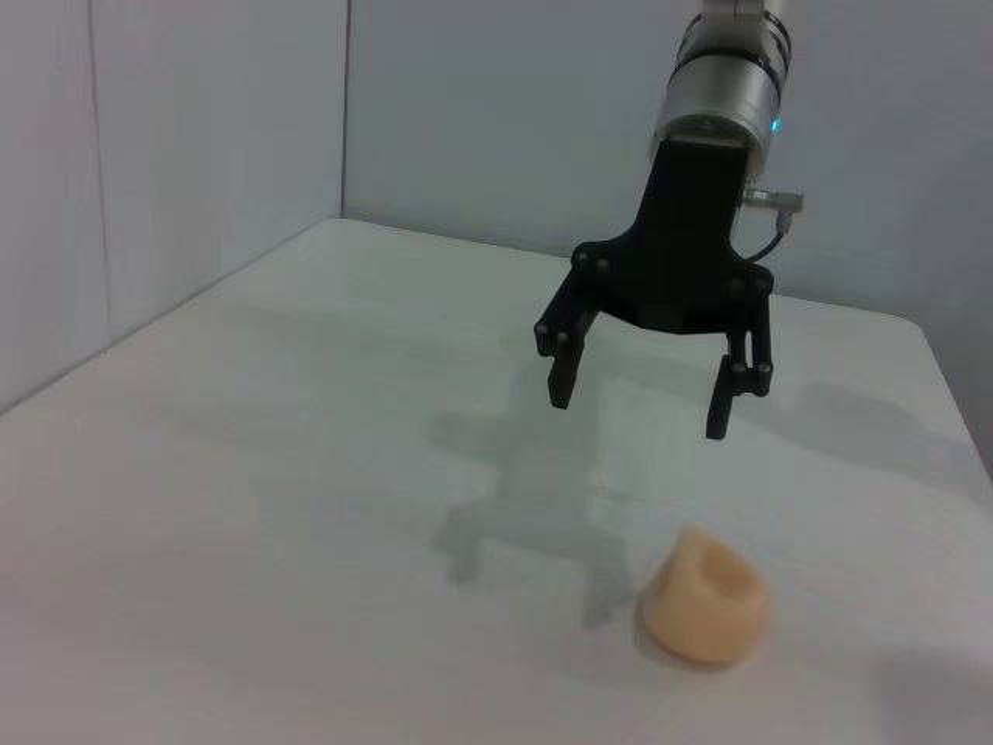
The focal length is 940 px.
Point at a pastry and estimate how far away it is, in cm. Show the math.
Pixel: (706, 598)
Endpoints: (676, 655), (739, 555)
Size in the image = sqrt((739 - 676)^2 + (655 - 555)^2) = 118 px
Actual size: about 5.4 cm
Depth = focal length * actual size / size in the image = 940 * 5.4 / 118 = 43.0 cm
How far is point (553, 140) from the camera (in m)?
0.903
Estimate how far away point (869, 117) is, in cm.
85.9
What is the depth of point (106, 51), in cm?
56.6
